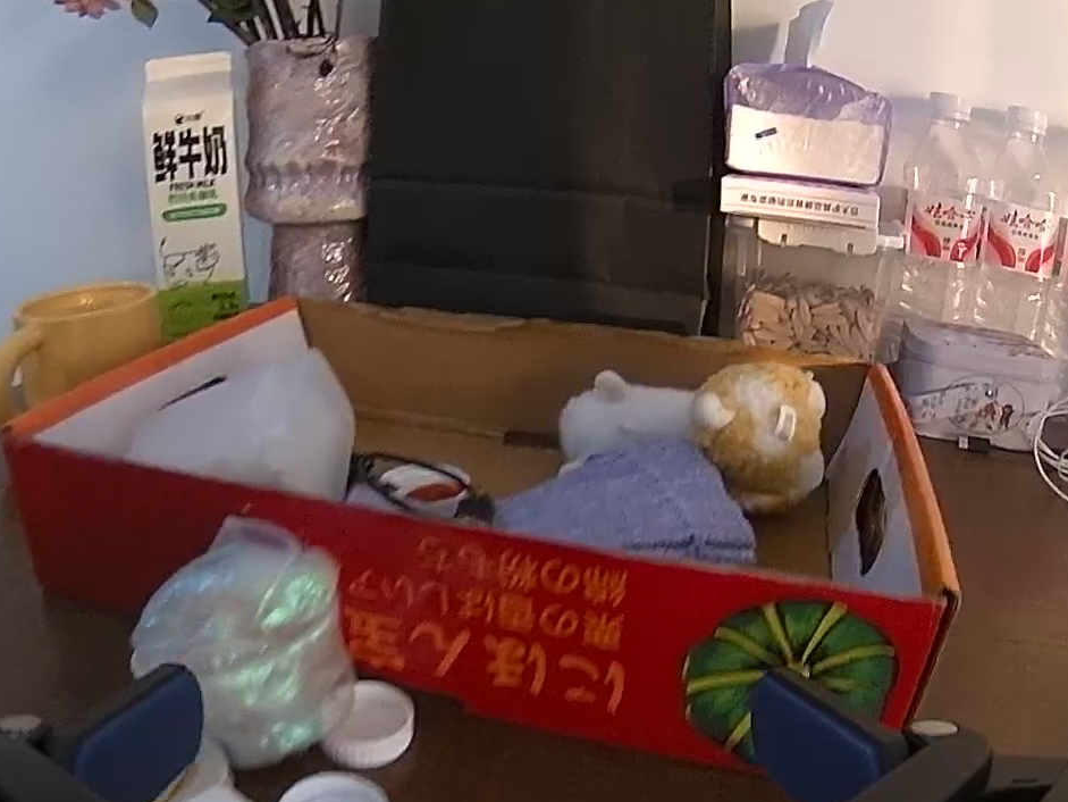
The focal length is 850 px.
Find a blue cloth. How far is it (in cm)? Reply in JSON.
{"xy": [656, 498], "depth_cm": 29.9}
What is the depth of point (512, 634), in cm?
23.9
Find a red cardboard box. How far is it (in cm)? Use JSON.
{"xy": [605, 646], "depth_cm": 23.0}
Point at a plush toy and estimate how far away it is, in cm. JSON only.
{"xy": [757, 416], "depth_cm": 31.1}
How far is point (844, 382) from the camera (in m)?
0.392
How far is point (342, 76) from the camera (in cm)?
58.0
